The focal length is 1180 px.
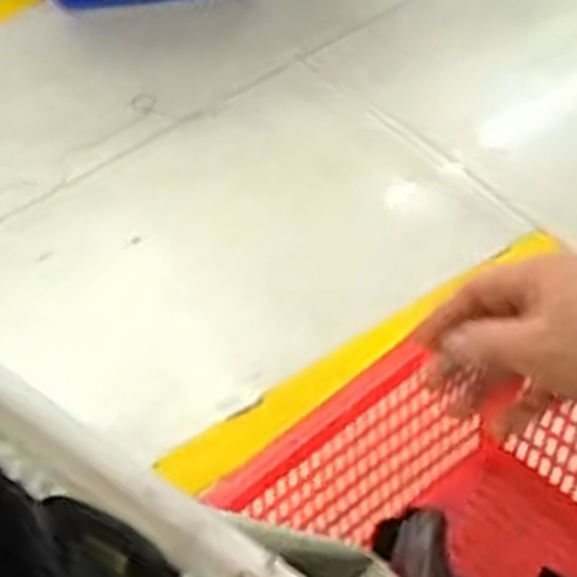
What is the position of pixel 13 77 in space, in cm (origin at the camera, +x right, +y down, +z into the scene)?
(-38.2, -29.2, 160.0)

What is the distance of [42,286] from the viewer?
1.425m

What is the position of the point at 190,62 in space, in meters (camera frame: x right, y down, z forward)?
(-0.138, -0.319, 1.642)

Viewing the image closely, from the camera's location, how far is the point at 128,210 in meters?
1.461

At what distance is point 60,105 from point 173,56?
0.181m

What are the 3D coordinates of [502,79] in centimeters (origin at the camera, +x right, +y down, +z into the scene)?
(29.6, -29.2, 165.5)

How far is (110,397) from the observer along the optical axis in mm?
1366

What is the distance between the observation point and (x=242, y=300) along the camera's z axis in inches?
55.93

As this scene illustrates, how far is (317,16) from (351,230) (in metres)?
0.424

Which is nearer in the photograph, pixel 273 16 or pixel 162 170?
pixel 162 170

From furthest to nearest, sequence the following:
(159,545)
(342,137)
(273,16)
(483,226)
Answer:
1. (273,16)
2. (342,137)
3. (483,226)
4. (159,545)

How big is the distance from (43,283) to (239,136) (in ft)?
1.093

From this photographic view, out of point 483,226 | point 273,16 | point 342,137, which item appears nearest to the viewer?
point 483,226

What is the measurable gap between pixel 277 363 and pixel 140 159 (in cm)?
33.2

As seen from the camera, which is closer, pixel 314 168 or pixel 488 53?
pixel 314 168

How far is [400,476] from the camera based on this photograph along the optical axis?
113.4 centimetres

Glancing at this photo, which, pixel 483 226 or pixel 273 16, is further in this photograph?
pixel 273 16

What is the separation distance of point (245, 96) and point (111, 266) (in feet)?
1.145

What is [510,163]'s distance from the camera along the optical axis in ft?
5.370

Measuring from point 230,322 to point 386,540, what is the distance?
1.267ft

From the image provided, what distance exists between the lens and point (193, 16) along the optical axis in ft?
5.518

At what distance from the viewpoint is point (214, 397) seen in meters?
1.374

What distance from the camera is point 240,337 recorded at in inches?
55.29
